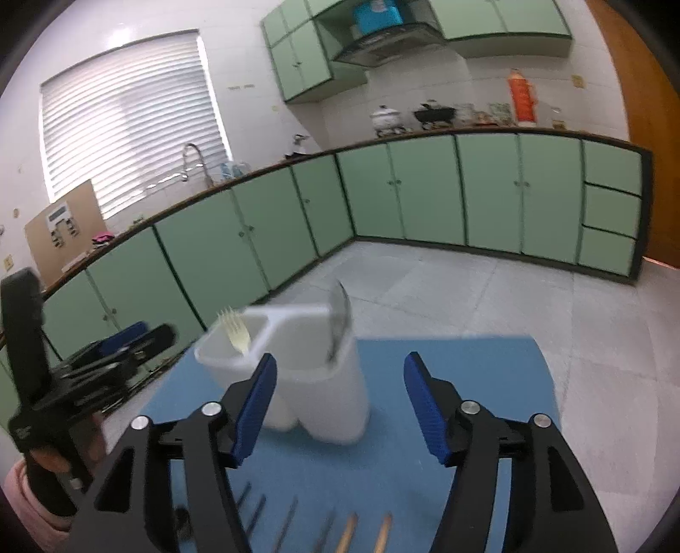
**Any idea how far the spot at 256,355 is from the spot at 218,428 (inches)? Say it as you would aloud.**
Five inches

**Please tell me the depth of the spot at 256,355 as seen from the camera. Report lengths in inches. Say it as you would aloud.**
Eight inches

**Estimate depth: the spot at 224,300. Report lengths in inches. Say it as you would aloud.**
Fifty-seven inches

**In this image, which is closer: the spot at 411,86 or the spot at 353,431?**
The spot at 353,431

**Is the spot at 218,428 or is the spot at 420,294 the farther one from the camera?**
The spot at 420,294

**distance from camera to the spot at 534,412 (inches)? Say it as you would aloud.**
Eight inches

